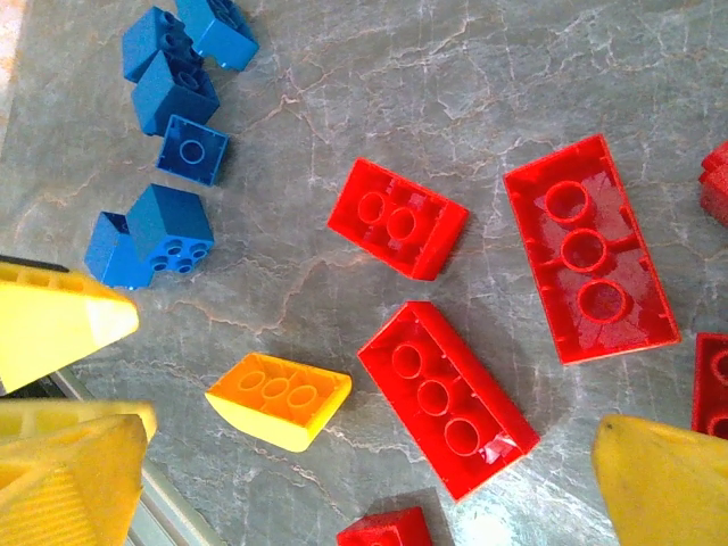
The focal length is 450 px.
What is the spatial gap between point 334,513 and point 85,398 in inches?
9.60

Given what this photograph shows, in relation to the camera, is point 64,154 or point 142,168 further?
point 64,154

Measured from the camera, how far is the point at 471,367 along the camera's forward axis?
0.157 meters

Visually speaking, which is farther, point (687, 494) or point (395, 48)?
point (395, 48)

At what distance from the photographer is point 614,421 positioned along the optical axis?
0.086m

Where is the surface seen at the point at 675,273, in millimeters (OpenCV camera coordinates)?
(95, 1, 137)

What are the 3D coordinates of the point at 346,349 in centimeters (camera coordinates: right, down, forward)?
(-1.0, 3.7, 20.6)

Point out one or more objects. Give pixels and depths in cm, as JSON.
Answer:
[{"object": "red bricks", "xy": [447, 396], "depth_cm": 16.2}, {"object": "blue bricks", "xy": [171, 91], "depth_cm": 25.2}]

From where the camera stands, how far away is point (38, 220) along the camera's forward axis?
1.399 ft

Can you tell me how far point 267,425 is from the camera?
0.607 feet

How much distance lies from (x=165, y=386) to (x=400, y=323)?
7.56 inches

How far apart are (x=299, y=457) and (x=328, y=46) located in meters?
0.208

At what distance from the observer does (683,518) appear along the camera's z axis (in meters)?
0.068

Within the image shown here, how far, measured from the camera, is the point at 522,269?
0.537 ft

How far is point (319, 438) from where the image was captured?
0.211 metres

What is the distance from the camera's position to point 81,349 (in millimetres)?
195

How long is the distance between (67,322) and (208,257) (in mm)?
93

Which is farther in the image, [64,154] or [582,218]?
[64,154]
